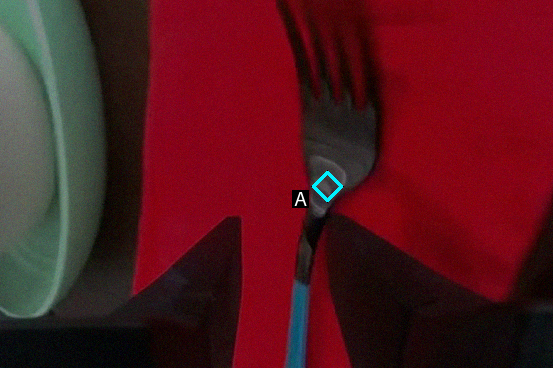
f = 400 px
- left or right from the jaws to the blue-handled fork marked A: Right.
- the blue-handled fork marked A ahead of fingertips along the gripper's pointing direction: 0.007m.
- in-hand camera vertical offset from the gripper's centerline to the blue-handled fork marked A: 0.010m up.
